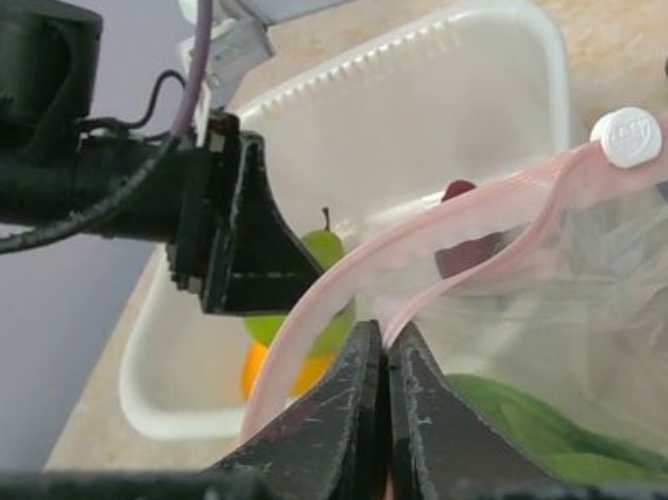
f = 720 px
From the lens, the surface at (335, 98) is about 57.9cm away.
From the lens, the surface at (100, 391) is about 82.9cm away.
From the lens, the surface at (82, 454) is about 78.6cm away.
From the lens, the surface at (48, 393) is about 88.6cm away.
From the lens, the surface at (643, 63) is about 54.4cm away.
